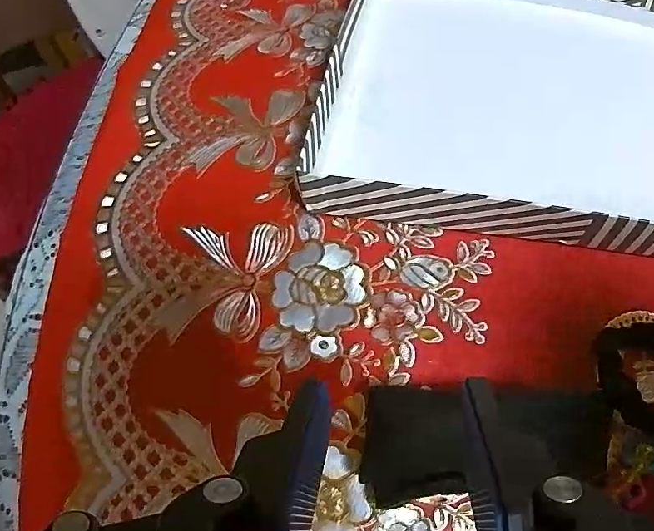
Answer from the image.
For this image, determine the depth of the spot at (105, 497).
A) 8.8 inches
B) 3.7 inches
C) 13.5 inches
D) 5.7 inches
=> A)
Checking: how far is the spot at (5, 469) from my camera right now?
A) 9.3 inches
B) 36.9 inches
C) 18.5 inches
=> A)
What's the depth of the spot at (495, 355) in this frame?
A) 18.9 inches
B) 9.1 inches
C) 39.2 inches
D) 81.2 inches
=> B)
